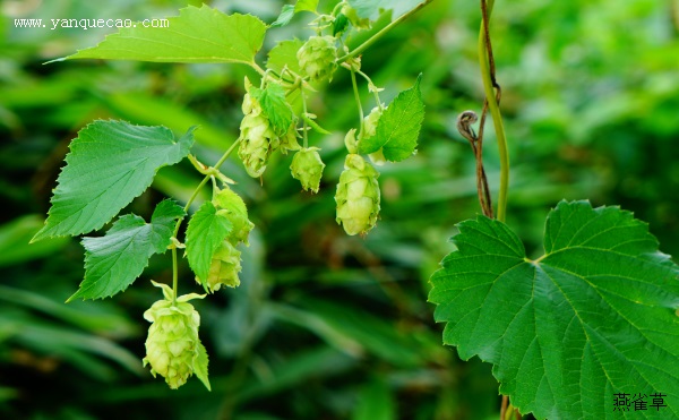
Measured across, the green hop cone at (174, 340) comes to 0.7 inches.
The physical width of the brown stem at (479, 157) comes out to 0.1 inches.
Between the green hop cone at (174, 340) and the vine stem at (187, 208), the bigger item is the vine stem.
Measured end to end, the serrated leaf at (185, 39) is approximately 3.1 inches.
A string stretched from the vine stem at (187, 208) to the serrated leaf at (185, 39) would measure 2.8 inches.
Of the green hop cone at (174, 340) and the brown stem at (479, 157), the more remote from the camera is the brown stem.
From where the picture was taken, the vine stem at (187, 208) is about 16.1 inches away.
